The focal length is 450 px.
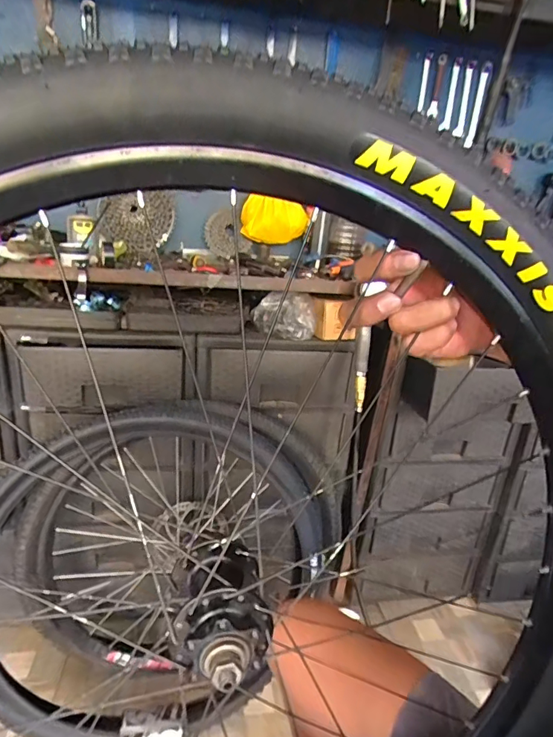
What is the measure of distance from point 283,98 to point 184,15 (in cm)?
100.0

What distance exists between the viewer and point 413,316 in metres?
0.307

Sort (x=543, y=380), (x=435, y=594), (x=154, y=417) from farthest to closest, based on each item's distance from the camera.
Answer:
(x=435, y=594)
(x=154, y=417)
(x=543, y=380)

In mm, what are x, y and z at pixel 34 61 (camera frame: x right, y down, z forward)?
(-116, -147, 215)

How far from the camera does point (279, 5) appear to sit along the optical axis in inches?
35.37

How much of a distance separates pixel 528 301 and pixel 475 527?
3.640 ft

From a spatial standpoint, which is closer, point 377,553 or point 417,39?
point 417,39

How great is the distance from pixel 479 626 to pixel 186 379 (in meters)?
1.028

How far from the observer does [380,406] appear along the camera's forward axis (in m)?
1.076

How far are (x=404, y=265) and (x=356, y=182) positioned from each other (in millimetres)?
64

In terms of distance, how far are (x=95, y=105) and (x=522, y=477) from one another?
1284 mm

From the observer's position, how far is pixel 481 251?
29.4cm

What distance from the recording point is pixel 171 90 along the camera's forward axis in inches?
9.19

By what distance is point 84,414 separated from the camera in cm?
93.1

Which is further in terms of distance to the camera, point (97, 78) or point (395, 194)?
point (395, 194)

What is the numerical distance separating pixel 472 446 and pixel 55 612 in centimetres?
103.0

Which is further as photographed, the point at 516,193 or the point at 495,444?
the point at 495,444

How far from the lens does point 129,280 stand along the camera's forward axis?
0.837 m

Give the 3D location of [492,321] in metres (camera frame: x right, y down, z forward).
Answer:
(0.155, -0.034, 0.323)

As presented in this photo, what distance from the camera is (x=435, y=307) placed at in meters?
0.305

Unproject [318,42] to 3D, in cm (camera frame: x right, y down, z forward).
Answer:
(9.5, -73.8, 101.9)

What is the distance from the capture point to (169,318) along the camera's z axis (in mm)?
932

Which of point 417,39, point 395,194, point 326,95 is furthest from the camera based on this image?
point 417,39
